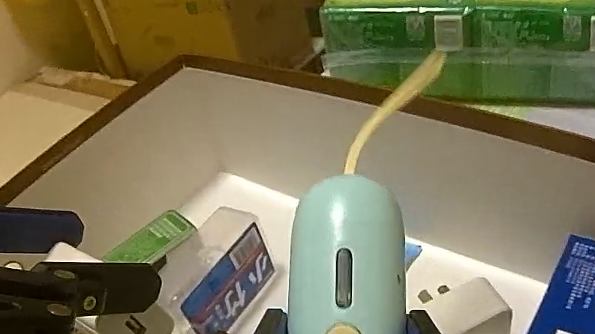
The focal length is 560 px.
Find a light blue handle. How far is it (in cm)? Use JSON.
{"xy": [349, 213], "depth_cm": 13.9}
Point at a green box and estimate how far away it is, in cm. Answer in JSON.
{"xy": [536, 10], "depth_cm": 42.9}
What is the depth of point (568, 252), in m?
0.274
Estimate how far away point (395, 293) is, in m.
0.134
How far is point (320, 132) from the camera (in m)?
0.371
